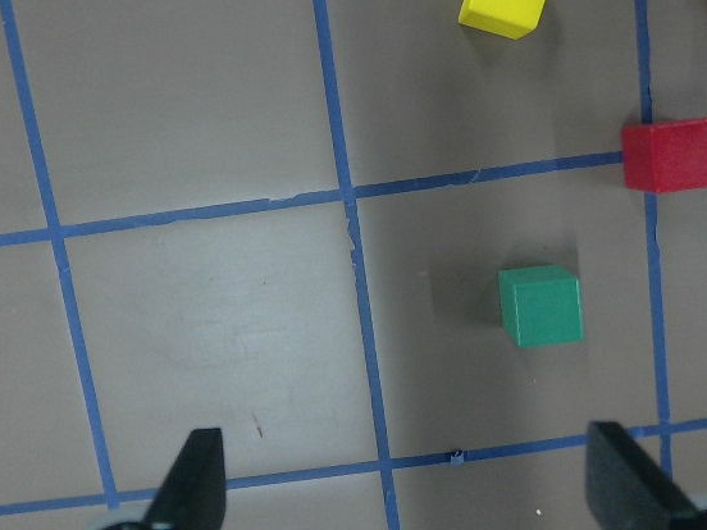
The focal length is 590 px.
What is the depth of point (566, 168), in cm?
47.4
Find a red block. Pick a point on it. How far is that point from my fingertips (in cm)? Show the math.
Where the fingertips would meet: at (400, 437), depth ≈ 16.0 cm
Red block: at (671, 158), depth ≈ 42.2 cm
Forward = object depth − fingertip depth = 42.2 − 16.0 = 26.2 cm
Right of the fingertips ≈ 21.3 cm
Down from the fingertips ≈ -10.4 cm
Straight-line distance = √(forward² + right² + down²) = √(26.2² + 21.3² + (-10.4)²) = 35.3 cm
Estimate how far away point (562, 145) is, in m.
0.471
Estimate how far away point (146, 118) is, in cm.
47.0
